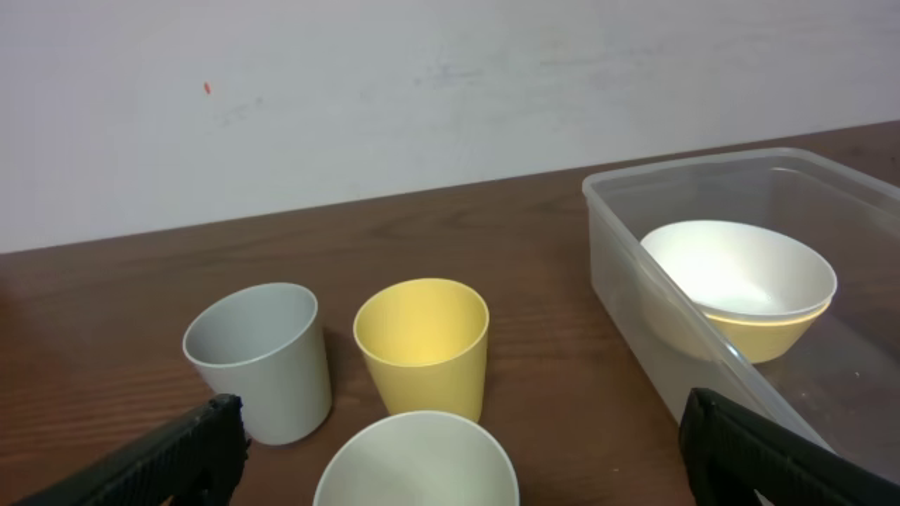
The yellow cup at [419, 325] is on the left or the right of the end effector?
From what I can see, left.
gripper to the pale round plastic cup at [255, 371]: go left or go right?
Left, no doubt.
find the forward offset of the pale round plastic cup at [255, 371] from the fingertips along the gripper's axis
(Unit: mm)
Close to 121 millimetres.
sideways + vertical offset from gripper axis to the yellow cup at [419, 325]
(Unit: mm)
Move 22 millimetres left and 102 millimetres down.
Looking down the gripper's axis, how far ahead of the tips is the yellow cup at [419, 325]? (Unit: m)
Roughly 0.178 metres ahead of the tips.
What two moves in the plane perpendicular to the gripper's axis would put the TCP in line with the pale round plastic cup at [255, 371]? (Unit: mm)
Go 106 millimetres left and 93 millimetres down.
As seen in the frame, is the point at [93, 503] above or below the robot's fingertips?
The point at [93, 503] appears below the robot's fingertips in the frame.
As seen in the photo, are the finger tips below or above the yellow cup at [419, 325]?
In the photo, the finger tips are below the yellow cup at [419, 325].
